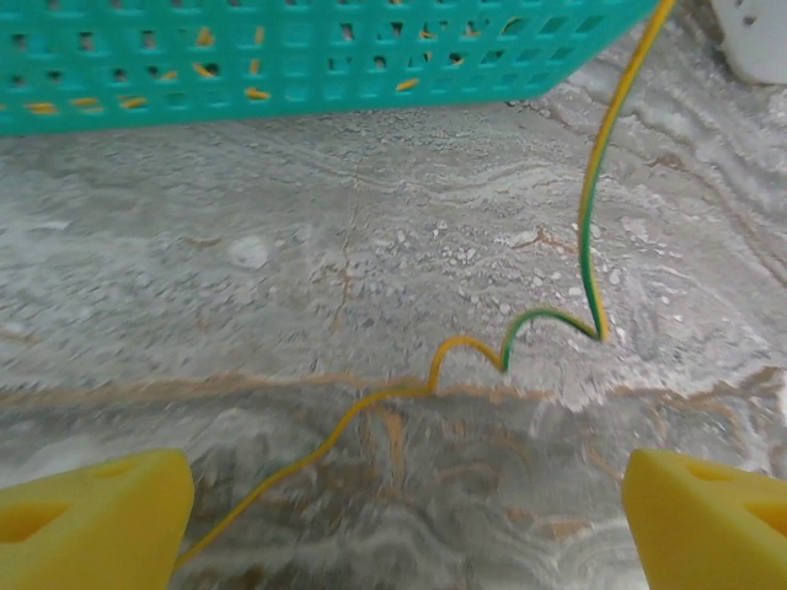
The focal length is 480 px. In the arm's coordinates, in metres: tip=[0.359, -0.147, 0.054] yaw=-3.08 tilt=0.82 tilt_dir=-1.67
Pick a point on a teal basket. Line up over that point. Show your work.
Teal basket: at (308, 55)
Going straight down, the gripper lands at: (383, 476)
Gap right in the image ≈ -0.025 m
Gap up in the image ≈ 0.094 m
Image right, in the arm's axes = (cos(yaw), sin(yaw)) = (cos(-3.08), sin(-3.08)) = (-0.998, -0.062)
Image up, in the arm's axes = (-sin(yaw), cos(yaw)) = (0.062, -0.998)
Move = gap right × image right + gap up × image up = -0.025 × (-0.998, -0.062) + 0.094 × (0.062, -0.998) = (0.031, -0.092) m
Target = tip + move = (0.359, -0.147) + (0.031, -0.092) = (0.390, -0.239) m
Length of the move = √(0.031² + (-0.092)²) = 0.097 m
Lined up already (within 0.02 m)? 0.097 ≥ 0.02, so no
